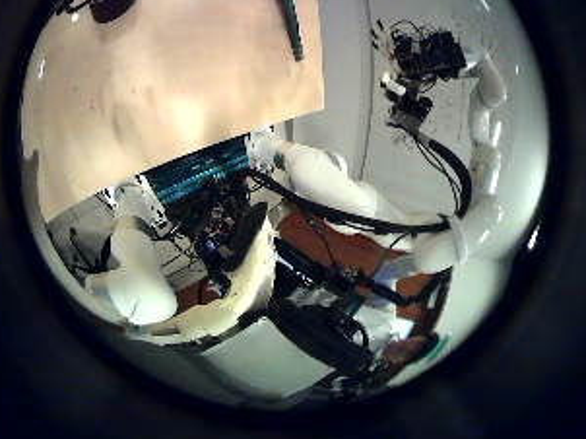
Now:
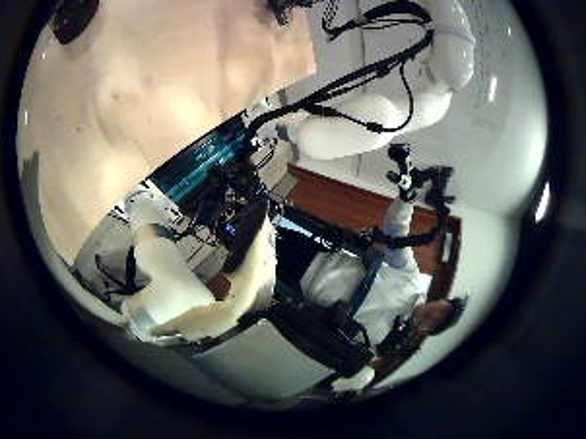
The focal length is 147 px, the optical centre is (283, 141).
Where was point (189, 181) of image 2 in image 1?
[181, 188]
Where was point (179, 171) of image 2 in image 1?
[174, 176]
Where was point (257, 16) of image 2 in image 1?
[277, 50]
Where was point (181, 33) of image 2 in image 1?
[206, 50]
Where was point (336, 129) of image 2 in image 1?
[330, 166]
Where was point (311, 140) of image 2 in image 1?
[306, 174]
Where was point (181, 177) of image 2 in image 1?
[174, 182]
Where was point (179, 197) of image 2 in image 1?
[168, 200]
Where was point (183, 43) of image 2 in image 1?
[206, 59]
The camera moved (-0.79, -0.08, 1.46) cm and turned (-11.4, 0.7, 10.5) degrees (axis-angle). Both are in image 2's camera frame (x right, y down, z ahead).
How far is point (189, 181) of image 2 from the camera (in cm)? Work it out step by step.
In image 1: (181, 188)
Lens distortion: too large to triangulate
Estimated depth ≈ 38.7 cm
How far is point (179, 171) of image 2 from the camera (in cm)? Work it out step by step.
In image 1: (174, 176)
Lens distortion: too large to triangulate
Estimated depth ≈ 35.6 cm
